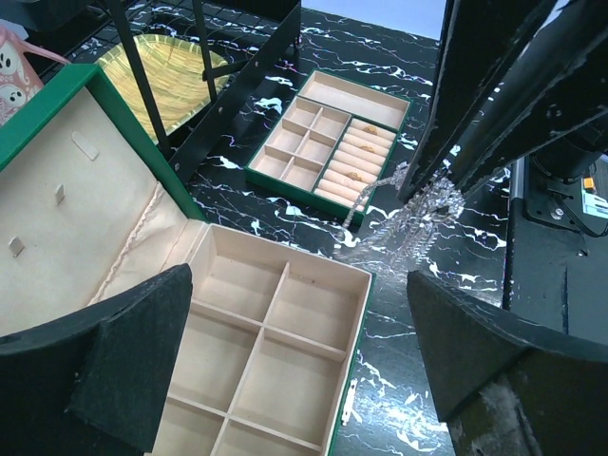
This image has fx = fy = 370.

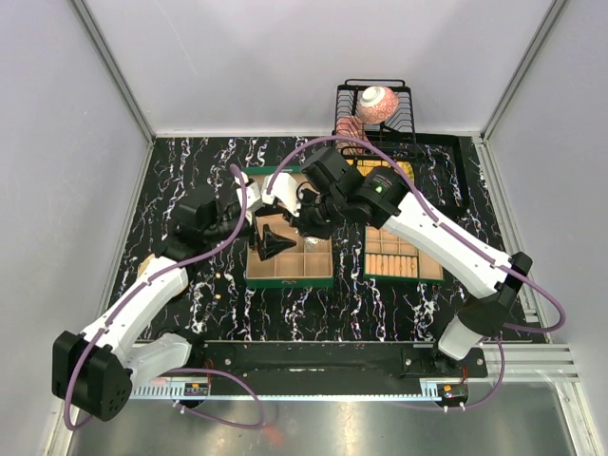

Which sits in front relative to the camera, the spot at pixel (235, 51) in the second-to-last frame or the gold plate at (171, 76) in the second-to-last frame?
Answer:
The gold plate at (171, 76) in the second-to-last frame, by the look of it.
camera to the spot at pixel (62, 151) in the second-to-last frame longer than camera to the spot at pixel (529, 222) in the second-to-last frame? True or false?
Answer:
False
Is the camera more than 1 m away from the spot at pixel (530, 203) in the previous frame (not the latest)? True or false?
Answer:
False
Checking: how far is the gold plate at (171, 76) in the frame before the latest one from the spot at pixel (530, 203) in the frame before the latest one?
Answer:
Estimated: 0.503 m.
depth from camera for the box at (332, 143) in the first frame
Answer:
0.487 m or so.
